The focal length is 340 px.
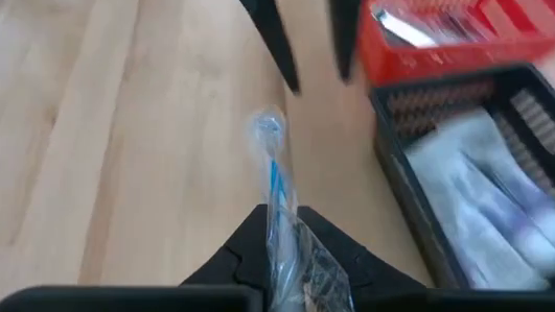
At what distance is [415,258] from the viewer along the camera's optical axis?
21.5cm

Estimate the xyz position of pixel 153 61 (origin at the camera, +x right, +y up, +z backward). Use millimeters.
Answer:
(-109, 83, -292)

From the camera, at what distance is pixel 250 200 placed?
0.230 meters

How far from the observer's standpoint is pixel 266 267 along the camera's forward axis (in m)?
0.070

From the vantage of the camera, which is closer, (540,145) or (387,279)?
(387,279)

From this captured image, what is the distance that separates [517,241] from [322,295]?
7.12 inches

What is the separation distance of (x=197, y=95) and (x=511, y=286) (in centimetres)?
24.5

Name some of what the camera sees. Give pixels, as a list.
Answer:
- wrapped toothbrush (278,196)
- thin white-and-blue toothbrush (273,169)

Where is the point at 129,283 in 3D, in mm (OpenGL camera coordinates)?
(-90, -77, -199)

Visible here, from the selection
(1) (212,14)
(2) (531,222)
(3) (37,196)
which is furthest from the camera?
(1) (212,14)

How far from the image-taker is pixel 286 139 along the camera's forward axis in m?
0.256

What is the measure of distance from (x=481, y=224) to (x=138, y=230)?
0.209 m

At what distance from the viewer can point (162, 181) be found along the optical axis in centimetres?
23.4

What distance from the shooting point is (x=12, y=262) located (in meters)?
0.201

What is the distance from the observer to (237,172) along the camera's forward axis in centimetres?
24.0

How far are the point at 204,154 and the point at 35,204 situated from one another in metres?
0.120

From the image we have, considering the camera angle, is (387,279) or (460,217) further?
(460,217)

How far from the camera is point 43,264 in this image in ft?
0.660
